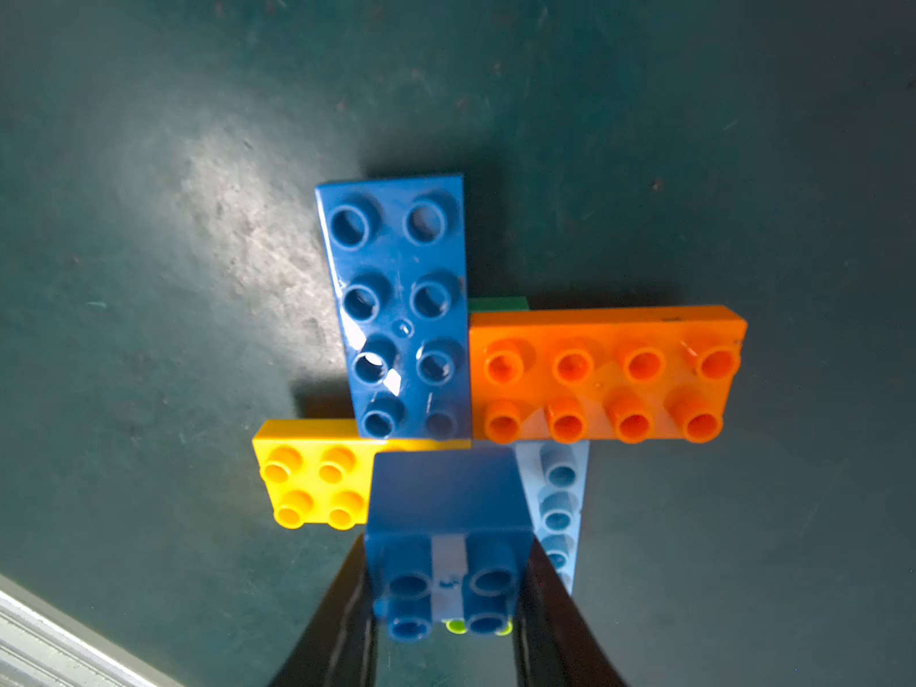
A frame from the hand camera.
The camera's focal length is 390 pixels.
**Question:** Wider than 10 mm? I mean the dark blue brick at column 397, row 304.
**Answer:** yes

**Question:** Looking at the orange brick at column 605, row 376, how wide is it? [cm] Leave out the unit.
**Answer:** 3.3

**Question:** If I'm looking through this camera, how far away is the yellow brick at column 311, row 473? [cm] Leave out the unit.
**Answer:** 12.0

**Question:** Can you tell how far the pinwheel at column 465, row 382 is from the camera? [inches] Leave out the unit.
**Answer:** 3.9

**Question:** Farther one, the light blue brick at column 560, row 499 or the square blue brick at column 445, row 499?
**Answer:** light blue brick

